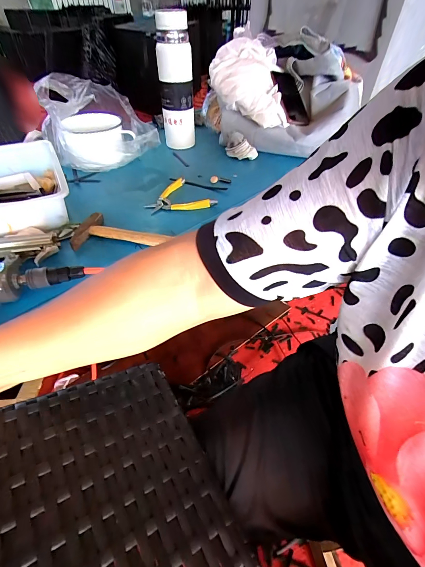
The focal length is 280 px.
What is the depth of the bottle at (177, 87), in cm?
70.3
